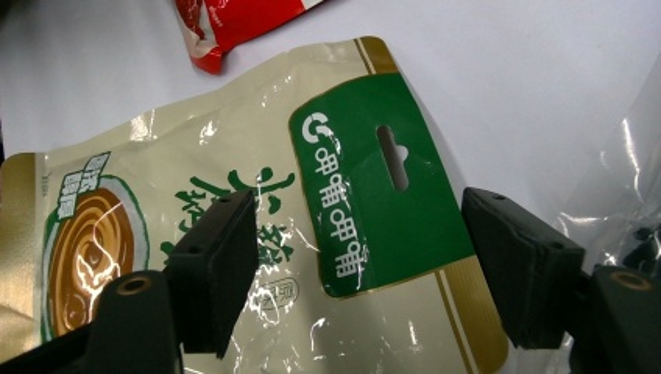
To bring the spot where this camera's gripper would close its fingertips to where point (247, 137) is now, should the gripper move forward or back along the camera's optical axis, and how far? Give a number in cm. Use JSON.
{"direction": "forward", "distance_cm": 3.0}

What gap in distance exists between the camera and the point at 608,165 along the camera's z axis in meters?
0.109

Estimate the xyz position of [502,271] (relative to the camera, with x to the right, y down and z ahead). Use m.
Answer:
(0.037, 0.018, 0.073)

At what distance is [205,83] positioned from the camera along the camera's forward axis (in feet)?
0.519

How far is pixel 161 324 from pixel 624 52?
6.21 inches

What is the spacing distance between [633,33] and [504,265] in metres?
0.107

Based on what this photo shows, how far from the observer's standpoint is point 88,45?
0.185 meters

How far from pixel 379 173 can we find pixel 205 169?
7.5 centimetres

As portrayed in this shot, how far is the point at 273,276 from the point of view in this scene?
0.120m

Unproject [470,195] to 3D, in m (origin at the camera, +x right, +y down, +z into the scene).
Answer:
(0.038, 0.002, 0.092)

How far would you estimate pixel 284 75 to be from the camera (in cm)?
14.2

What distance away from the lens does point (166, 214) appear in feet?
0.437

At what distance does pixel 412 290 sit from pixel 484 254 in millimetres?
22

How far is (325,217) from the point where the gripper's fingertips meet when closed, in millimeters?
12

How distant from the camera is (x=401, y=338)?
0.091 m

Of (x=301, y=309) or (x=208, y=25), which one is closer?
(x=301, y=309)

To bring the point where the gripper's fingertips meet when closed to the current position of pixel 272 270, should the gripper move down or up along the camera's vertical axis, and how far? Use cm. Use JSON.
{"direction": "down", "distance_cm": 2.3}

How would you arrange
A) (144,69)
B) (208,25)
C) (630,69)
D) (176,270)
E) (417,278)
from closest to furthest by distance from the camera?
(176,270) < (417,278) < (630,69) < (208,25) < (144,69)

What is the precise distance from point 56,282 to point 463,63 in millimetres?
176

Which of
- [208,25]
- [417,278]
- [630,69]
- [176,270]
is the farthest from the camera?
[208,25]

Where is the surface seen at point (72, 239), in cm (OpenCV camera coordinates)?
(-10.0, 2.0, 13.1)

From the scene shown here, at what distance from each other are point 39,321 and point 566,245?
6.77 inches

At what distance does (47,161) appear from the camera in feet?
0.524

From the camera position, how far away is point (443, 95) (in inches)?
5.05

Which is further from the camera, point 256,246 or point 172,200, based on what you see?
point 172,200

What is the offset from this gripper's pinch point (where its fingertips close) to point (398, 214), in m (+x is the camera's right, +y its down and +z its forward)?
(0.012, 0.002, -0.010)

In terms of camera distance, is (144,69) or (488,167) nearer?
(488,167)
